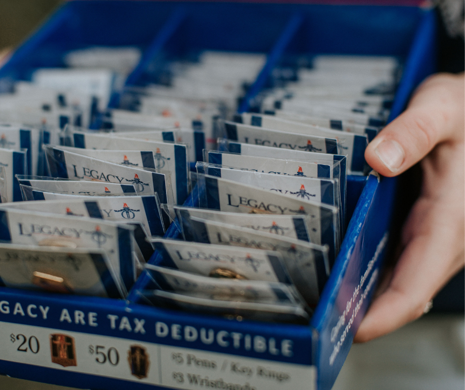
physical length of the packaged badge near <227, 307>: 6.4 centimeters
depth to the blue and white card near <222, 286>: 25.3 centimeters
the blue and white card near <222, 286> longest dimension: 5.8 centimeters
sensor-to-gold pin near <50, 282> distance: 27.0 centimeters
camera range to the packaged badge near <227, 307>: 24.9 centimeters
